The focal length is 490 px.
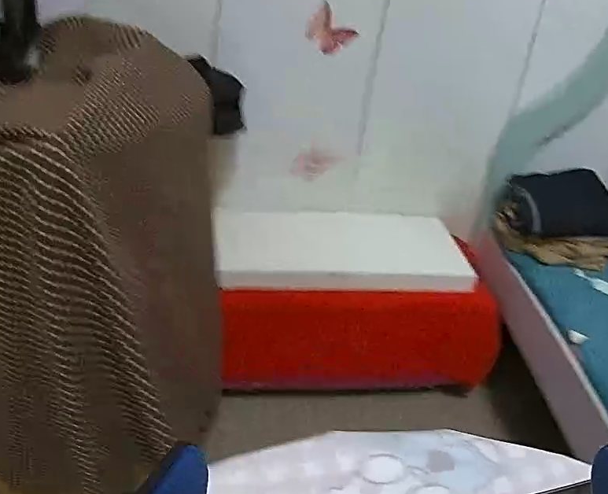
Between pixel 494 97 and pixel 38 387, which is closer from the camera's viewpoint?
pixel 38 387

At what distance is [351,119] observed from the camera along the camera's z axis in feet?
3.992

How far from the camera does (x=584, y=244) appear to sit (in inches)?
42.18

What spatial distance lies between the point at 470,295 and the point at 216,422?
70.6cm

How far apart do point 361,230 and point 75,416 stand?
2.872 feet

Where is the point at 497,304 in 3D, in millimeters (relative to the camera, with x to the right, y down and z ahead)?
(504, 144, 1188)

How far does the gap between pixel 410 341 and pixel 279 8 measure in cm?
87.3

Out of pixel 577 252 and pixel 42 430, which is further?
pixel 577 252

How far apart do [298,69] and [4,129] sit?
2.704 ft

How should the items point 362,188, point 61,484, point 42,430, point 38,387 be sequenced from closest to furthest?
point 38,387 < point 42,430 < point 61,484 < point 362,188

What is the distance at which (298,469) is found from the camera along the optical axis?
0.294m

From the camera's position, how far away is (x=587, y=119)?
3.910 ft

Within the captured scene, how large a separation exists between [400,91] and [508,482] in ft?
3.506

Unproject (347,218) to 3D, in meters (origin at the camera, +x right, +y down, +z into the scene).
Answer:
(0.117, -0.079, 1.320)

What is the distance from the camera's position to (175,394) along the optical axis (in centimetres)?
70.6

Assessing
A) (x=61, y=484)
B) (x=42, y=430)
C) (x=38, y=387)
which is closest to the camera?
(x=38, y=387)

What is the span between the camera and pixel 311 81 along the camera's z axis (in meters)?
1.167

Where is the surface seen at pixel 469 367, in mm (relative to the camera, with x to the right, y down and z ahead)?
(432, 317, 1194)

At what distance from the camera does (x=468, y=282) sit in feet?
3.595

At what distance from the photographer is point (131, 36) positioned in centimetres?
79.1

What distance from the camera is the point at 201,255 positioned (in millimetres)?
886

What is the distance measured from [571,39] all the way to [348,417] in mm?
1186

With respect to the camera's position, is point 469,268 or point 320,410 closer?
point 469,268
